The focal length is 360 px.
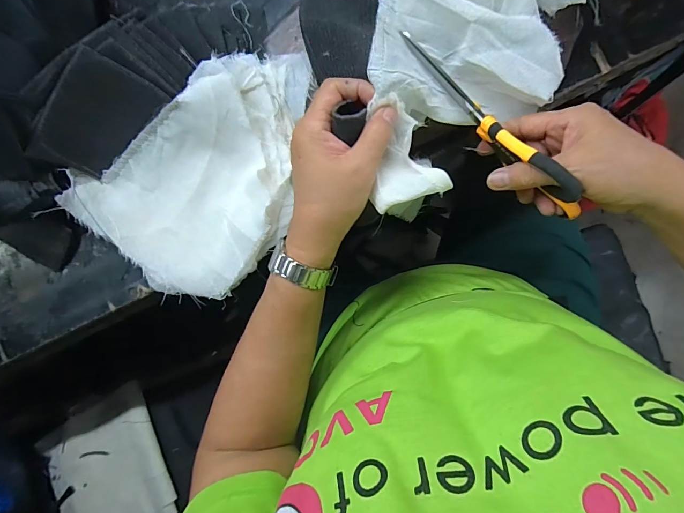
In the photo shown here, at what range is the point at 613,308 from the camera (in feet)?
1.743

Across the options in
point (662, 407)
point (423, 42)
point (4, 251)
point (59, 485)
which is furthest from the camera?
point (59, 485)

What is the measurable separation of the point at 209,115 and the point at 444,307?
26.5 centimetres

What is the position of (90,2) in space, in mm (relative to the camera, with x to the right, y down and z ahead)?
(-241, -245, 342)

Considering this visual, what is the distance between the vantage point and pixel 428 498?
0.620 feet

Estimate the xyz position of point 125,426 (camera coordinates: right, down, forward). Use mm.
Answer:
(-358, 281, 617)

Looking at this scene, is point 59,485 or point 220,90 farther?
point 59,485

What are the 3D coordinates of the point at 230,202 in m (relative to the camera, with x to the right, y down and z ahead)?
(-0.104, -0.052, 0.338)

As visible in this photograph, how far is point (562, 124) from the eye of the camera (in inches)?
10.30

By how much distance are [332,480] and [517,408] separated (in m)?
0.113

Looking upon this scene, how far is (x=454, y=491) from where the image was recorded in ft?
0.630

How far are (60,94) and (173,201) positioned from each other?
0.117 metres

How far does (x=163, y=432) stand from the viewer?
61.5 centimetres

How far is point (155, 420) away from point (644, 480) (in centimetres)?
66.1

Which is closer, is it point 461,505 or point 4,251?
point 461,505

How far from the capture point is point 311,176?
258 mm

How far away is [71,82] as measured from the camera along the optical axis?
0.946ft

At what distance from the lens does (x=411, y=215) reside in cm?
36.0

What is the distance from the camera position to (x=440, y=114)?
0.964 feet

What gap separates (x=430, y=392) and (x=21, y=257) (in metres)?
0.439

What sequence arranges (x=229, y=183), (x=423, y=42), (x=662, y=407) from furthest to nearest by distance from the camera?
(x=229, y=183) → (x=423, y=42) → (x=662, y=407)

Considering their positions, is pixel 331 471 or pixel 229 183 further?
pixel 229 183

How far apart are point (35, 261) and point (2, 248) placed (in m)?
0.041
